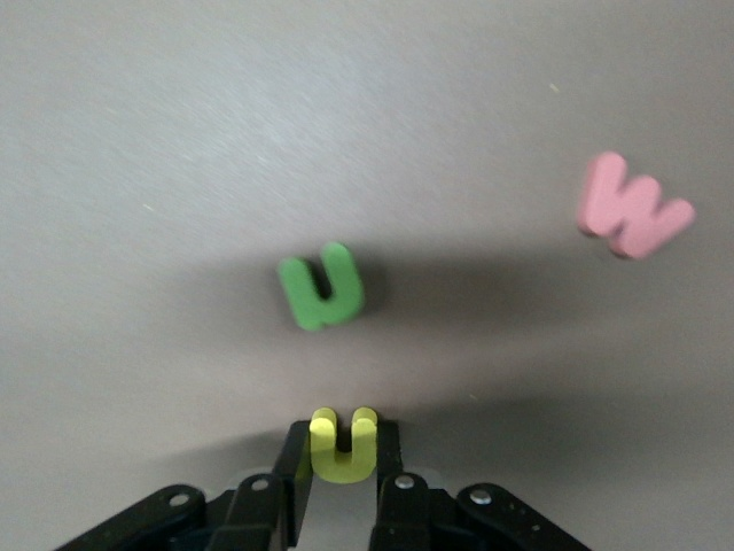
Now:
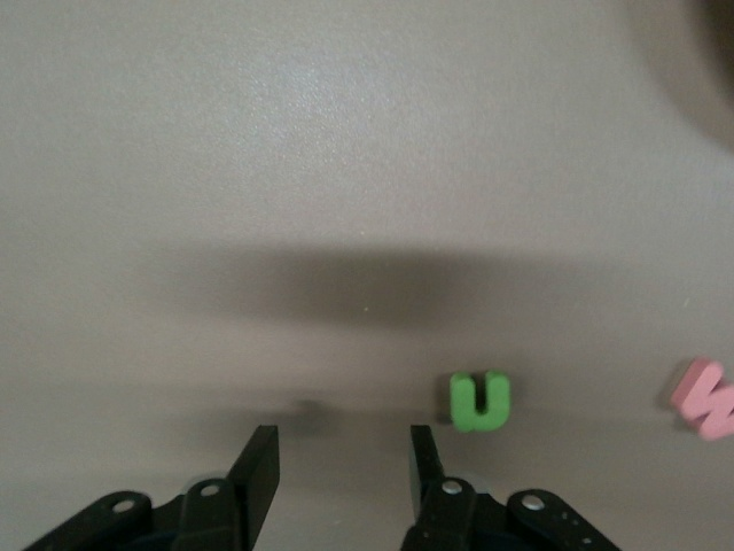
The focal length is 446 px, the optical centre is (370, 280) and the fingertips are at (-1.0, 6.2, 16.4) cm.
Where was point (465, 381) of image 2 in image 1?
[291, 263]
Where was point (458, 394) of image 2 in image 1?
[290, 283]
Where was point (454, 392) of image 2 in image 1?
[285, 282]
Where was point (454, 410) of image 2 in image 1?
[293, 305]
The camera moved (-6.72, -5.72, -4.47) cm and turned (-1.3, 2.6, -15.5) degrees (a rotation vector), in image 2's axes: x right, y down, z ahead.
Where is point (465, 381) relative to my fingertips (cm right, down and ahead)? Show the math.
Match in image 1: (291, 263)
Lens distortion: small
Corrected for the turn = (291, 263) rotated by (1.3, -2.6, 15.5) degrees = (279, 229)
Disparity in x = 279 - 465 = -186 px
Pixels from centre = 279 - 370 = -91 px
Depth = (focal length × move right - pixels from centre × move ahead) / disparity = (446 × (-6.72) - (-91) × (-4.47)) / (-186) = (-2997.12 - 406.77) / (-186) = -3403.89 / (-186) = 18.3 cm
Right of the camera = (x - centre x) × depth / focal length = (465 - 370) × 18.3 / 446 = 3.9 cm
Down from the camera = (y - centre y) × depth / focal length = (381 - 280) × 18.3 / 446 = 4.1 cm
Offset = (right, down, depth) - fingertips = (3.9, 4.1, 18.3) - (-1.0, 6.2, 16.4) = (4.9, -2.1, 1.9) cm
Is that point where the fingertips would close? no
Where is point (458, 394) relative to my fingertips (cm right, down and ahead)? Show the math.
Match in image 1: (290, 283)
Lens distortion: small
Corrected for the turn = (290, 283) rotated by (1.3, -2.6, 15.5) degrees = (273, 249)
Disparity in x = 273 - 458 = -185 px
Pixels from centre = 273 - 370 = -97 px
Depth = (focal length × move right - pixels from centre × move ahead) / disparity = (446 × (-6.72) - (-97) × (-4.47)) / (-185) = (-2997.12 - 433.59) / (-185) = -3430.71 / (-185) = 18.5 cm
Right of the camera = (x - centre x) × depth / focal length = (458 - 370) × 18.5 / 446 = 3.7 cm
Down from the camera = (y - centre y) × depth / focal length = (394 - 280) × 18.5 / 446 = 4.7 cm
Offset = (right, down, depth) - fingertips = (3.7, 4.7, 18.5) - (-1.0, 6.2, 16.4) = (4.7, -1.5, 2.1) cm
Is that point where the fingertips would close? no
